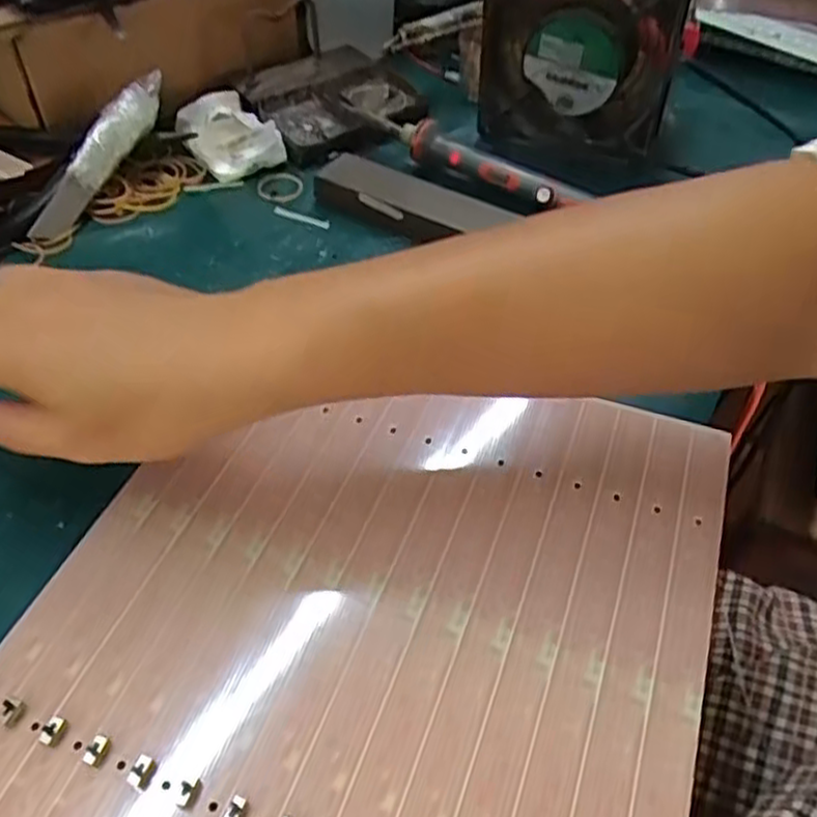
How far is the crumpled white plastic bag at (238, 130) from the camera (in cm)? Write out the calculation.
Opposite edges: (205, 94), (255, 173)
Actual size ≈ 6.4 cm
Size in the image = √((255 − 205)² + (173 − 94)²) = 93 px
Focal length ≈ 760 px
Distance = focal length × actual size / size in the image = 760 × 6.4 / 93 = 52.3 cm
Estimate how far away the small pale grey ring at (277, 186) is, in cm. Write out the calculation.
Opposite edges: (256, 188), (303, 188)
Actual size ≈ 3.1 cm
Size in the image = 303 − 256 = 47 px
Distance = focal length × actual size / size in the image = 760 × 3.1 / 47 = 50.1 cm
